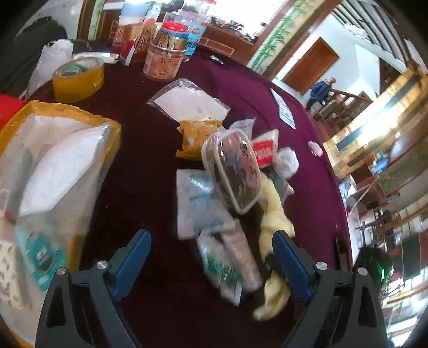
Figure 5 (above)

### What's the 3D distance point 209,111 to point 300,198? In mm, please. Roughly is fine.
about 249 mm

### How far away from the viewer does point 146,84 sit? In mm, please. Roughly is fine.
about 267 mm

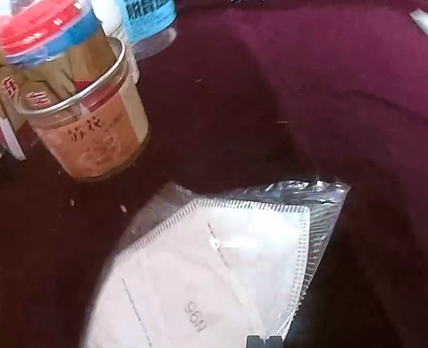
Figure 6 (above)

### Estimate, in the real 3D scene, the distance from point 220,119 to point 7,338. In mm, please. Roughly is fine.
about 231 mm

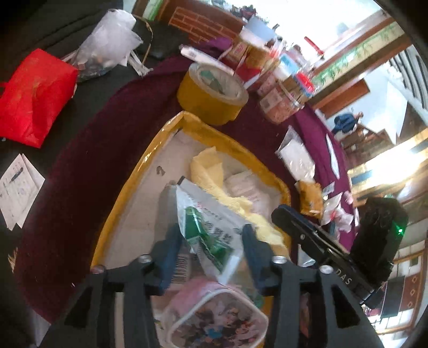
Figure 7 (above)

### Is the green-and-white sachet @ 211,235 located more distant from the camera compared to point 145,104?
nope

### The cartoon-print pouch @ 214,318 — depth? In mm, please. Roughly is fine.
about 90 mm

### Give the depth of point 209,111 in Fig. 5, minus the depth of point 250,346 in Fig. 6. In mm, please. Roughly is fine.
189 mm

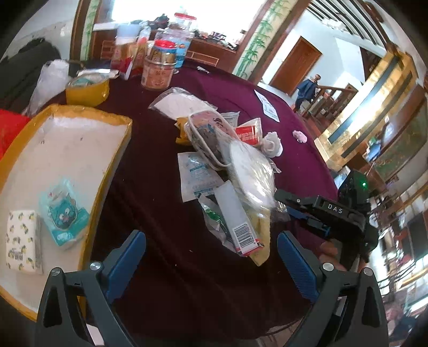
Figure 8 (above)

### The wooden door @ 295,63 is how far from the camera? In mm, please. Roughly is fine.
about 3229 mm

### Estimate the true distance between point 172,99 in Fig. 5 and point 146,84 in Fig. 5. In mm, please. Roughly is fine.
about 76 mm

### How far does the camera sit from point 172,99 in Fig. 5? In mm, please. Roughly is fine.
about 259 mm

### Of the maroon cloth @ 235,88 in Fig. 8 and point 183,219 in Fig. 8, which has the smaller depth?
point 183,219 in Fig. 8

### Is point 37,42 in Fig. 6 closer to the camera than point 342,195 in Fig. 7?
yep

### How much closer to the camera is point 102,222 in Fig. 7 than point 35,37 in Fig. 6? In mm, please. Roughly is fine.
30 mm

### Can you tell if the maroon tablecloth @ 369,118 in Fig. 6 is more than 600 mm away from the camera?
nope

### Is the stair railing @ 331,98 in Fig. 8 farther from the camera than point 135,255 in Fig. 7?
yep

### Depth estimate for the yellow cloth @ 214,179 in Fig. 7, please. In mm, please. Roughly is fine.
about 175 mm

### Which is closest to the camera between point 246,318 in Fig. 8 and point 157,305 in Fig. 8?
point 157,305 in Fig. 8

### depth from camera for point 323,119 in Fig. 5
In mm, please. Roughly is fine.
about 2560 mm

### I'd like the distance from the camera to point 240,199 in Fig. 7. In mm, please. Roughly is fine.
about 160 mm

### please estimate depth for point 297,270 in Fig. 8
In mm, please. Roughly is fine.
about 74 mm

